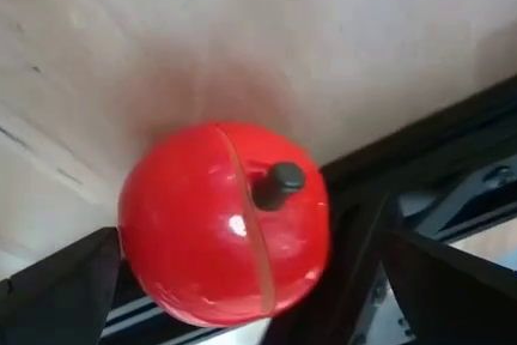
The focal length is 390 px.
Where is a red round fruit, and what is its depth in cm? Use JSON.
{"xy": [223, 206], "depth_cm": 8.9}
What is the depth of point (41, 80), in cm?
10.0
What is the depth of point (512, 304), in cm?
6.7
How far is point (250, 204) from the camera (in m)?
0.090
